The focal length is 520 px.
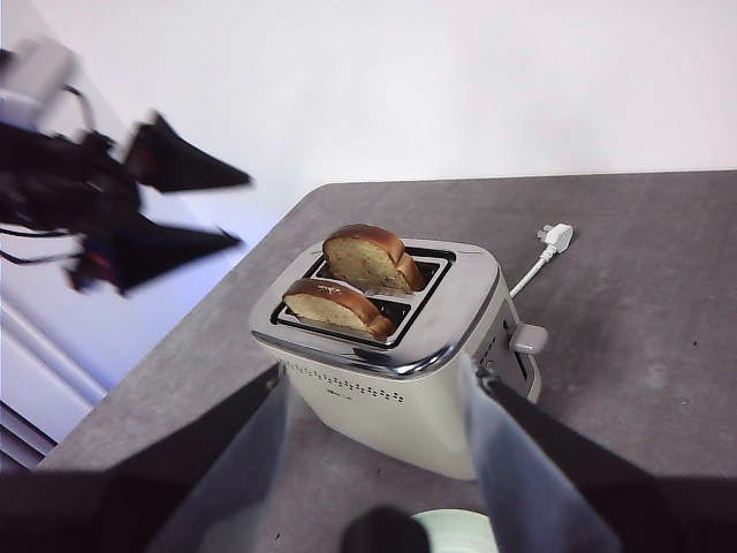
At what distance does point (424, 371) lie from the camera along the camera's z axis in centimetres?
39.6

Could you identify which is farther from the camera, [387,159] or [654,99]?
[387,159]

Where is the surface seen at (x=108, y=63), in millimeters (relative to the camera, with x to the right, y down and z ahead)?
(-678, -532, 1316)

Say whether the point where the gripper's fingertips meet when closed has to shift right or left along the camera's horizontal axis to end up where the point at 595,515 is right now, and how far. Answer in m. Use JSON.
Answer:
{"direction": "right", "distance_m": 0.027}

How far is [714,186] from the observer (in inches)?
26.16

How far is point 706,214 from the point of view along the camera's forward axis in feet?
2.080

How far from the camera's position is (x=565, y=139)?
0.783 meters

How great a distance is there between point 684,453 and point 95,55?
1.494m

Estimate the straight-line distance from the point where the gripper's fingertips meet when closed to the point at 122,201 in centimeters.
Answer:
31.1

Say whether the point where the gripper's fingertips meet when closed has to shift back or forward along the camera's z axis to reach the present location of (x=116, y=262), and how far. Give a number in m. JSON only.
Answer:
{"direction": "forward", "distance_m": 0.244}

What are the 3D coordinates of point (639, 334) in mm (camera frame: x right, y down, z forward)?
(275, 63, 548)

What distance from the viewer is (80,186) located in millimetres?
356

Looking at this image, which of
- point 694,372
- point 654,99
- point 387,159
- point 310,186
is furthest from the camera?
point 310,186

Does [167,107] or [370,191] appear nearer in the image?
[370,191]

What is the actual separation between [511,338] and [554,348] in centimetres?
15.6

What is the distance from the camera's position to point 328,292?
441 millimetres

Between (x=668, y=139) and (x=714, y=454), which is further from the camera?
(x=668, y=139)

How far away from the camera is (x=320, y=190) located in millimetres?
1170

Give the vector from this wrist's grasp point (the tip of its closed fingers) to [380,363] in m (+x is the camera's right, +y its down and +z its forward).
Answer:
(0.002, 0.045, 0.278)

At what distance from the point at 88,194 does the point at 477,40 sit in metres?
0.594

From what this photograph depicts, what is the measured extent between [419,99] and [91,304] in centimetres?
114.5

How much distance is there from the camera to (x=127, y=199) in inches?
14.77

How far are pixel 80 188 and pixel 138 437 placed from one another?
526 millimetres

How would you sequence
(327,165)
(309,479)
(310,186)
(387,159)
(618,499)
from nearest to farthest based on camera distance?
1. (618,499)
2. (309,479)
3. (387,159)
4. (327,165)
5. (310,186)

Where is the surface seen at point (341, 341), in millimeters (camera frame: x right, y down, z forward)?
(-32, 58, 453)

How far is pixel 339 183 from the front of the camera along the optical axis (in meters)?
1.154

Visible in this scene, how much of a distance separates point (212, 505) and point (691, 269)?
2.077 ft
